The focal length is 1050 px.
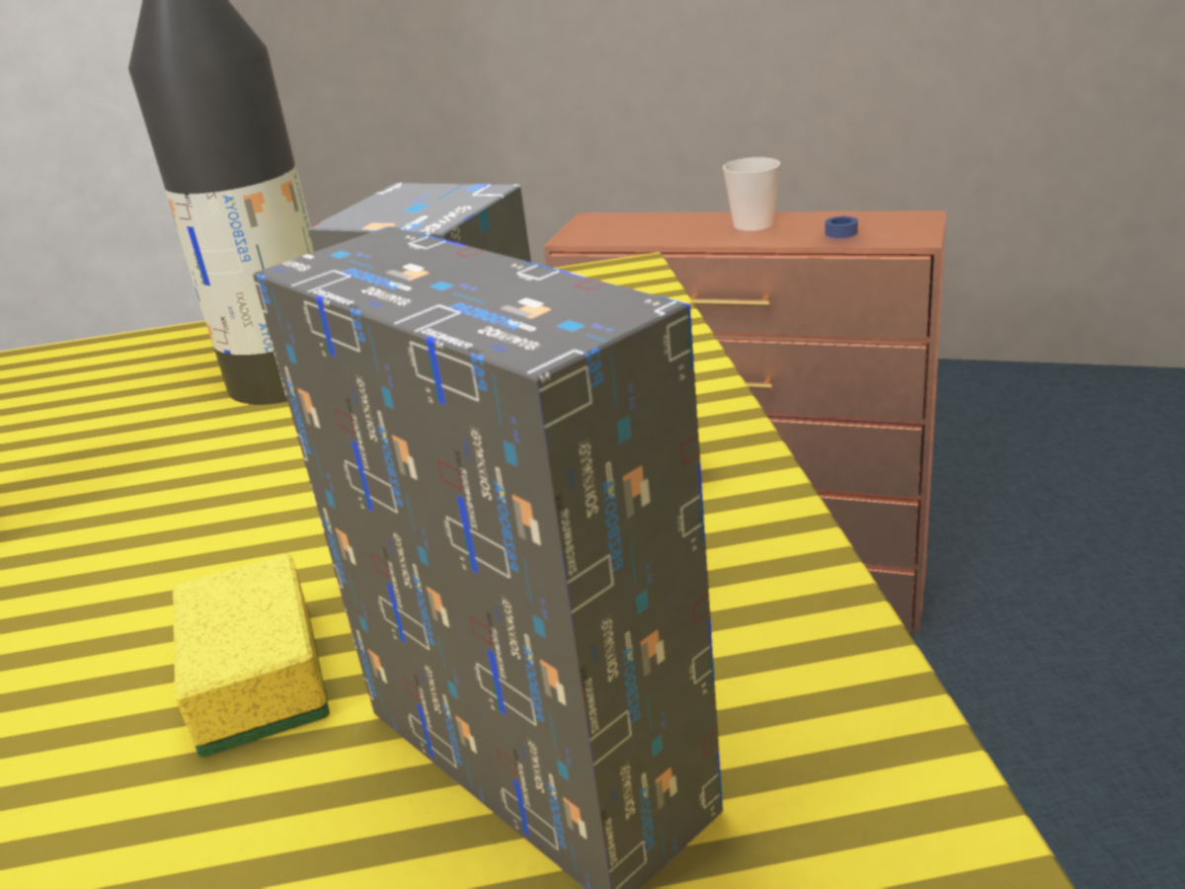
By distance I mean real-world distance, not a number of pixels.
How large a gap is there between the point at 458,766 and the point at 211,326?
1.468 ft

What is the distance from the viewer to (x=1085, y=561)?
201.0cm

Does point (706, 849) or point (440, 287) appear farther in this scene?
point (706, 849)

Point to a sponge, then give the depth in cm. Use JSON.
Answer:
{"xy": [245, 656], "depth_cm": 44.8}

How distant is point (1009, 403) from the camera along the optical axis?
258.0cm

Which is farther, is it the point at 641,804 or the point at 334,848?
the point at 334,848

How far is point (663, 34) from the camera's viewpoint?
265.1 cm

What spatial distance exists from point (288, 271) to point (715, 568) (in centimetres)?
26.6

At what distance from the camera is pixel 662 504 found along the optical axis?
0.312 m

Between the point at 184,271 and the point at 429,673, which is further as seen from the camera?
the point at 184,271

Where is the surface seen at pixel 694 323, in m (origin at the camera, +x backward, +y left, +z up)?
(-0.804, -0.079, 0.093)

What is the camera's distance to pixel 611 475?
0.958 feet

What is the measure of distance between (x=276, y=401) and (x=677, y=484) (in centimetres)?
51.1

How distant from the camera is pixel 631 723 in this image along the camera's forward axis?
334 mm

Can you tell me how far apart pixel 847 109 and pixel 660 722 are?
98.84 inches

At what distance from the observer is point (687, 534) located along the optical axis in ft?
1.068

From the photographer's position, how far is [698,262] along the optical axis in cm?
164.9

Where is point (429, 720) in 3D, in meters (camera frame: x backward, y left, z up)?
(-0.413, 0.065, -0.109)
